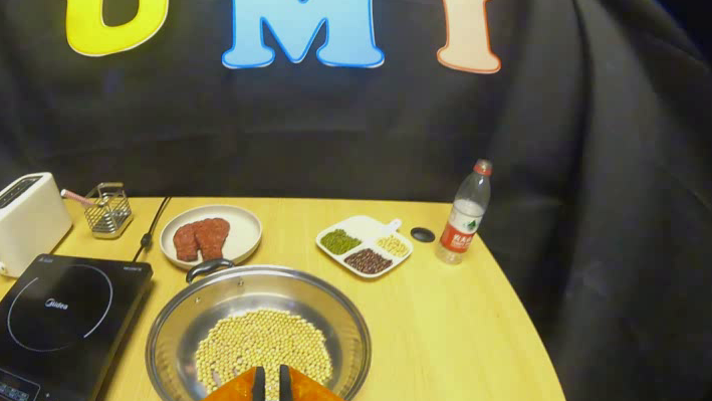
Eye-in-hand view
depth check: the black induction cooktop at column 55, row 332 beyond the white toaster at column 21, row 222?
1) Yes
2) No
2
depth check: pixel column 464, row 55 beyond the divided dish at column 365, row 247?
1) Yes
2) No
1
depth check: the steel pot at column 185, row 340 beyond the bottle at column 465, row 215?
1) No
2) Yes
1
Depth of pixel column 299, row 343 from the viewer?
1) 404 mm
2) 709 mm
1
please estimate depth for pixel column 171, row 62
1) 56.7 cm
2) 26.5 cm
1
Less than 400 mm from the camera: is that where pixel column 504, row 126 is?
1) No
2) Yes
1
